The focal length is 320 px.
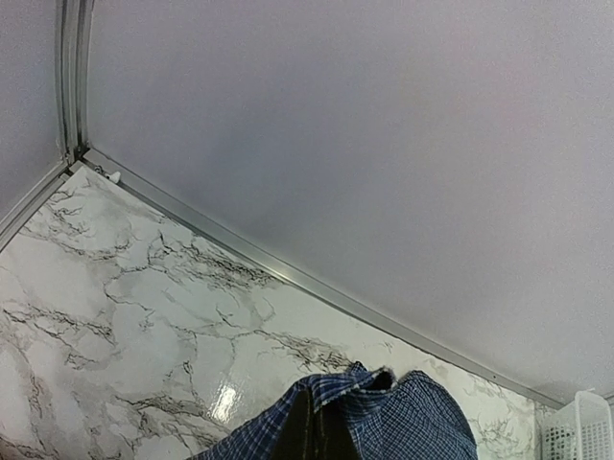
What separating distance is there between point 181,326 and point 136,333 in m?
0.050

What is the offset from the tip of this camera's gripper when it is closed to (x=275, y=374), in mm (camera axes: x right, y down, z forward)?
(-42, 99, 241)

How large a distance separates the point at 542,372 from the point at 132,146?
775mm

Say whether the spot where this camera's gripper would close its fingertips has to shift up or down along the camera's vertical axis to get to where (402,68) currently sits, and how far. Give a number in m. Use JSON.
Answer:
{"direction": "up", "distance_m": 0.182}

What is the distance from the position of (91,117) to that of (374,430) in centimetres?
51.6

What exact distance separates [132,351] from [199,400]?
82 millimetres

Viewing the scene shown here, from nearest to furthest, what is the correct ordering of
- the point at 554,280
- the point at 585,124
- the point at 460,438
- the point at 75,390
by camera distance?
the point at 585,124, the point at 75,390, the point at 554,280, the point at 460,438

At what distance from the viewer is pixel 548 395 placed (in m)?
0.532

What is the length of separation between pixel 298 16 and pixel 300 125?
9.9 centimetres

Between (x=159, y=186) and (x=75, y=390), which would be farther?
(x=159, y=186)

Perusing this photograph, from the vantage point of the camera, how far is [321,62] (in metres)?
0.234

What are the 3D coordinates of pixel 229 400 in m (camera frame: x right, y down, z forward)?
(-0.085, 0.168, 0.295)

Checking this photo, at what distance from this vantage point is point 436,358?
17.74 inches

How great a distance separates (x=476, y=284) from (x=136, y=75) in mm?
458

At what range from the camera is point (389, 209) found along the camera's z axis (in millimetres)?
320

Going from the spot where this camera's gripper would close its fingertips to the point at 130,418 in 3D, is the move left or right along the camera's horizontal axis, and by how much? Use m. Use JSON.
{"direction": "left", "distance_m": 0.173}

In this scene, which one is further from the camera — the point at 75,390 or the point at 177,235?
the point at 177,235

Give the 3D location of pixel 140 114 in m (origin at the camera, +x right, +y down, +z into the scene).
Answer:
(-0.197, -0.139, 0.316)

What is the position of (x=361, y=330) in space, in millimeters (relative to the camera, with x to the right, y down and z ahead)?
(64, 125, 418)

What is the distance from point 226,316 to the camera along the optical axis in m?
0.344

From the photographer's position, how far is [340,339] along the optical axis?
1.299 feet

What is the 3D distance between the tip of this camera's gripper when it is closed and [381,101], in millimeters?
229

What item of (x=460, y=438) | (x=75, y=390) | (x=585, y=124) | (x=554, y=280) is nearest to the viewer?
(x=585, y=124)

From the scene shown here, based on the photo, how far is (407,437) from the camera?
333 millimetres

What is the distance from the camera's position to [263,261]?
40.7 centimetres

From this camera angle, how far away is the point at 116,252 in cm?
31.7
